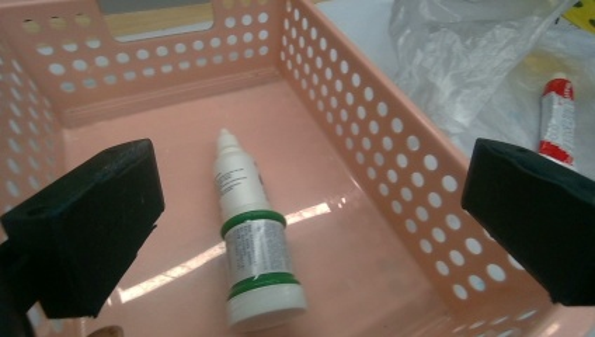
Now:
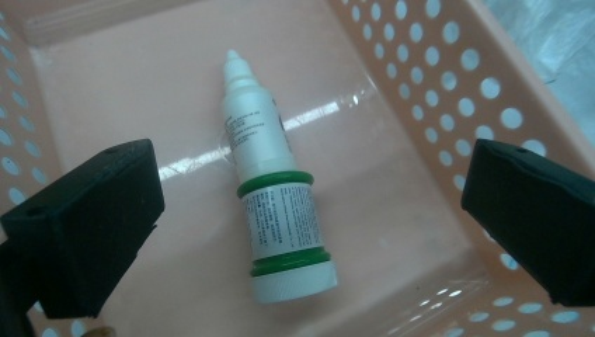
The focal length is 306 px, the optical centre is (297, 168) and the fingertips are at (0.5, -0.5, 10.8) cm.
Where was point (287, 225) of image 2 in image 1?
[262, 251]
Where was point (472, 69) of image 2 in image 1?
[415, 150]
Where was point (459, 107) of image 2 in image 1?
[413, 179]
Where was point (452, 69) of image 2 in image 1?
[403, 151]
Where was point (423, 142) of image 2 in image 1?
[391, 215]
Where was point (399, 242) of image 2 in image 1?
[365, 283]
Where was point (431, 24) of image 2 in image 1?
[383, 120]
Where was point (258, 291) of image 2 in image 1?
[233, 311]
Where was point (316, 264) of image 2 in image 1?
[286, 284]
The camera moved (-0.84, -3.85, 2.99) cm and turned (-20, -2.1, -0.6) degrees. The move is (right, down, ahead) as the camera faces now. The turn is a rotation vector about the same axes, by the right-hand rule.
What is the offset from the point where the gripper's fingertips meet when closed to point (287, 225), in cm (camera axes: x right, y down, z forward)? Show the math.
Match in image 1: (262, 251)
Lens distortion: small
With the camera's turn undone = (262, 251) rotated by (20, 2.1, 0.6) degrees = (274, 142)
Parallax in y = 142 - 225 = -83 px
Pixels from centre = 142 - 168 = -26 px
Depth = (focal length · move down - pixels from centre · move ahead) / parallax = (306 · (-3.85) - (-26) · 2.99) / (-83) = (-1178.1 - (-77.74)) / (-83) = -1100.36 / (-83) = 13.3 cm
Right of the camera = (x - centre x) · depth / focal length = (287 - 297) · 13.3 / 306 = -0.4 cm
Down from the camera = (y - centre y) · depth / focal length = (225 - 168) · 13.3 / 306 = 2.5 cm
Offset = (right, down, depth) - fingertips = (-0.4, 2.5, 13.3) - (0.5, -0.5, 10.8) = (-0.9, 3.0, 2.5) cm
Between the fingers? no
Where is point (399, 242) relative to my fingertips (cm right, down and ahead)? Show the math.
Match in image 1: (365, 283)
Lens distortion: small
With the camera's turn undone = (365, 283) rotated by (20, 2.1, 0.6) degrees = (372, 172)
Parallax in y = 172 - 242 = -70 px
Pixels from centre = 172 - 168 = 4 px
Depth = (focal length · move down - pixels from centre · move ahead) / parallax = (306 · (-3.85) - 4 · 2.99) / (-70) = (-1178.1 - 11.96) / (-70) = -1190.06 / (-70) = 17.0 cm
Right of the camera = (x - centre x) · depth / focal length = (399 - 297) · 17.0 / 306 = 5.7 cm
Down from the camera = (y - centre y) · depth / focal length = (242 - 168) · 17.0 / 306 = 4.1 cm
Offset = (right, down, depth) - fingertips = (5.7, 4.1, 17.0) - (0.5, -0.5, 10.8) = (5.2, 4.6, 6.2) cm
Between the fingers? no
